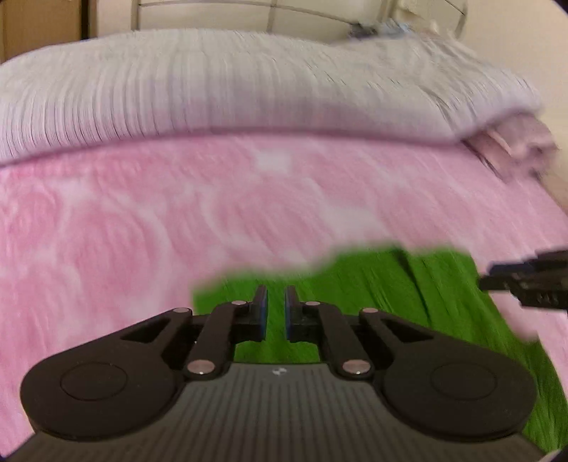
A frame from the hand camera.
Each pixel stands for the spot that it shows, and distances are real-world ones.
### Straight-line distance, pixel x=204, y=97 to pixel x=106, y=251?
24.9 centimeters

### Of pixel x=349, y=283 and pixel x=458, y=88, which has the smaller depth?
pixel x=349, y=283

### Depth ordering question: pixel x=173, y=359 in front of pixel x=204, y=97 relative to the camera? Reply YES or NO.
YES

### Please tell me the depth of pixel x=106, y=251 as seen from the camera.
21.3 centimeters

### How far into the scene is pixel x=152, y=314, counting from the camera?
18.2 centimeters

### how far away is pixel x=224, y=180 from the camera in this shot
30.6 centimeters

